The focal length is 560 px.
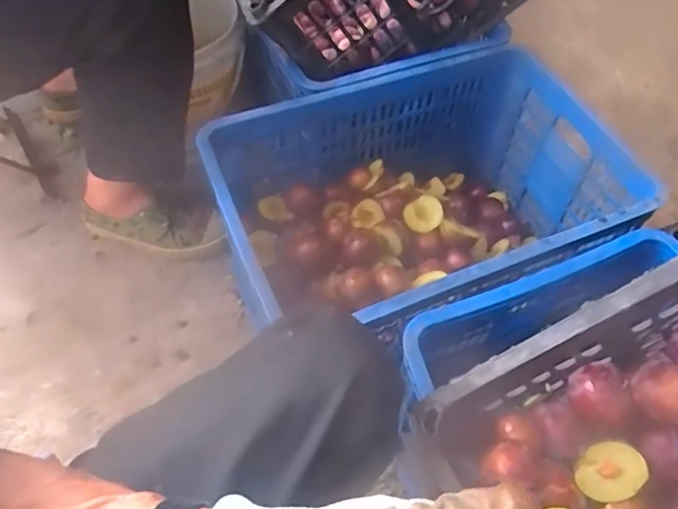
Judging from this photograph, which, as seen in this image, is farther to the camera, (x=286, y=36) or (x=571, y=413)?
(x=286, y=36)

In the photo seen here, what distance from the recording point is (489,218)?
1046 millimetres

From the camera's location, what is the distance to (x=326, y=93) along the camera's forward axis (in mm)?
840

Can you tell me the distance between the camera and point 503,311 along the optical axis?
0.66 meters

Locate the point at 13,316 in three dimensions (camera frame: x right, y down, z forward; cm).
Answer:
(-55.1, 10.4, 98.4)

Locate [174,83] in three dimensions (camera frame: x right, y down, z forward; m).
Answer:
(-0.302, -0.317, 1.051)

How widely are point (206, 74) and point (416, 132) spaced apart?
0.41m

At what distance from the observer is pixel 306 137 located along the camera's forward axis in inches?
35.35

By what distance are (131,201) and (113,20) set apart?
0.35 metres

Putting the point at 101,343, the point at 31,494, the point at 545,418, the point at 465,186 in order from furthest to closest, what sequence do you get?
1. the point at 465,186
2. the point at 101,343
3. the point at 545,418
4. the point at 31,494

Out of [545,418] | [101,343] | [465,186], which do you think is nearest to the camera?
[545,418]

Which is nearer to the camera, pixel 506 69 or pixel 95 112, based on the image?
pixel 506 69

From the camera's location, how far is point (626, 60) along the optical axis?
1.49 m

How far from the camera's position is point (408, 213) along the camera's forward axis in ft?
2.80

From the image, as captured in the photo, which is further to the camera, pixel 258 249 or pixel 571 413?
pixel 258 249

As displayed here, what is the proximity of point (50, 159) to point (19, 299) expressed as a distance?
1.179ft

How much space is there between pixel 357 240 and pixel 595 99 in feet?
2.95

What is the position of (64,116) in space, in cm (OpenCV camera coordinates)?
(-60.0, -30.3, 125.9)

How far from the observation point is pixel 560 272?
0.66 meters

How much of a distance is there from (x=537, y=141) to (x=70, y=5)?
74.1cm

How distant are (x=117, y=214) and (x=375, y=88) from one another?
50.4 cm

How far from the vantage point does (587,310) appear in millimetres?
444

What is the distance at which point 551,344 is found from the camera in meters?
0.45
